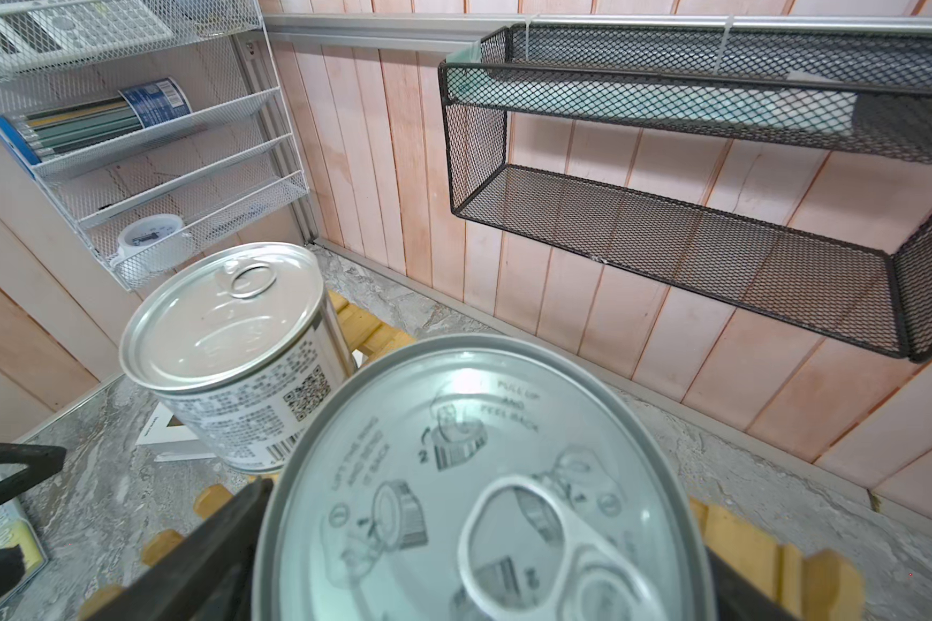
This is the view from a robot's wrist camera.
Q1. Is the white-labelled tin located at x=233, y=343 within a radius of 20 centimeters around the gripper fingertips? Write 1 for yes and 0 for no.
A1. 1

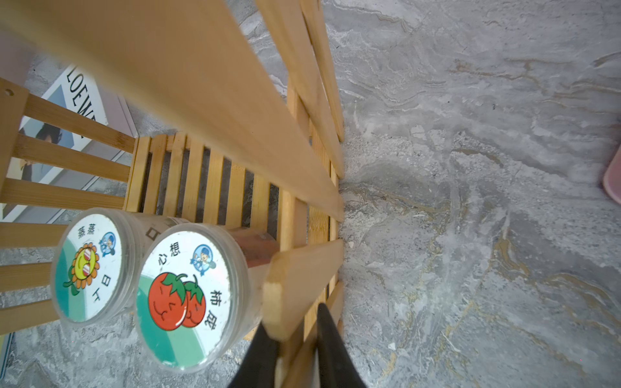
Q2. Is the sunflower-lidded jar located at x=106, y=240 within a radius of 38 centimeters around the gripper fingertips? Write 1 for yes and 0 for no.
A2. 1

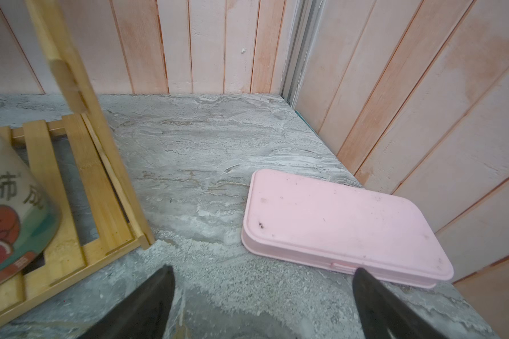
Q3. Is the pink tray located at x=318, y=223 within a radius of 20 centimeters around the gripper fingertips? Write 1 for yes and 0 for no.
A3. 1

